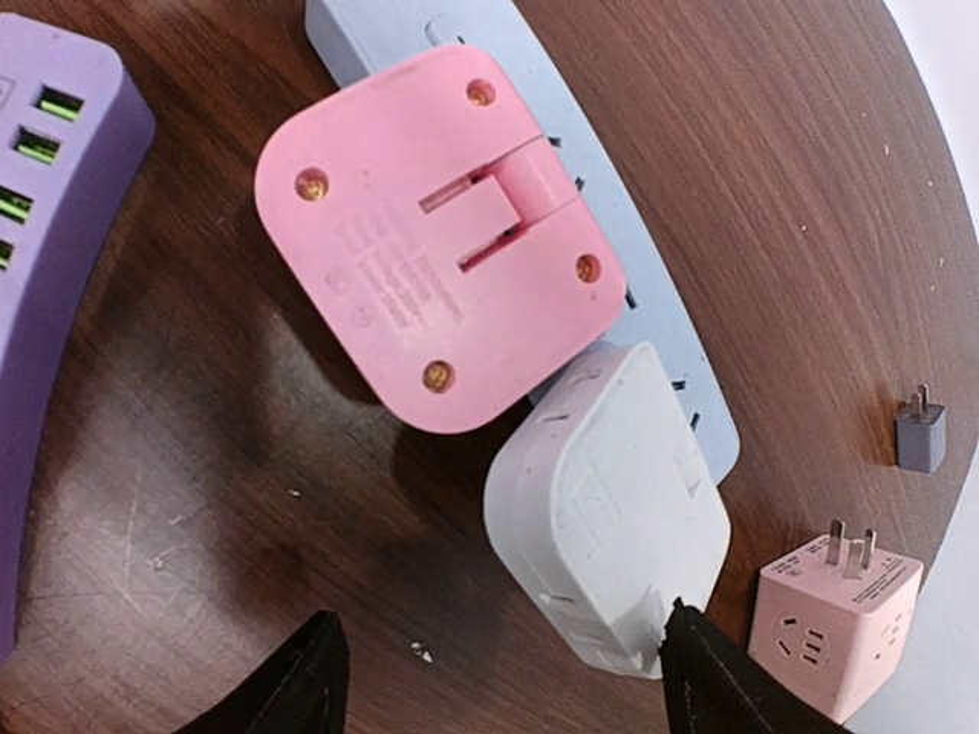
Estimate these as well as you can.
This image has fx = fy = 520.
Which side, right or left, should the arm veer to deliberately nudge the purple power strip? Left.
Which direction, as seen by the camera, would carry the purple power strip away from the pink plug near x=422, y=210 rather than toward it: left or right? Left.
Reading the photo as a north-up map, which of the white plug near x=606, y=519 or the purple power strip would you reach first when walking in from its northern edge? The purple power strip.
If the robot finishes with the pink plug near x=422, y=210 and moves on to the white plug near x=606, y=519, is its sideways motion in the image to the left or right? Right.
